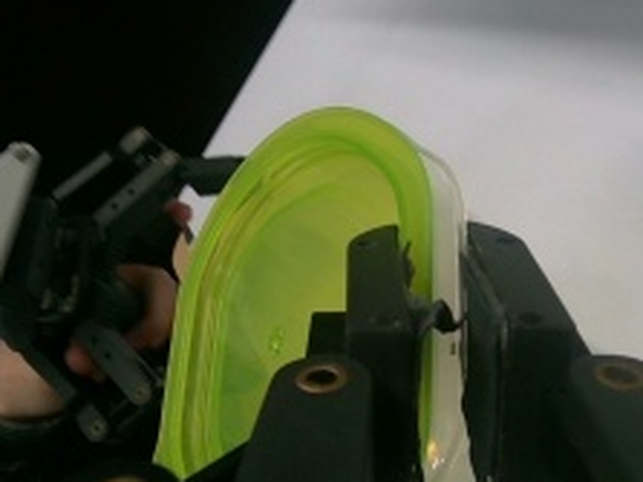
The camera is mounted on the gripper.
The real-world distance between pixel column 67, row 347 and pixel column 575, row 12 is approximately 0.257 m.
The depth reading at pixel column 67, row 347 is 0.287 m.
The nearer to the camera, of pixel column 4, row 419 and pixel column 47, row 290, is pixel column 47, row 290.
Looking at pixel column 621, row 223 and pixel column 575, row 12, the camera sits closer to pixel column 621, row 223.
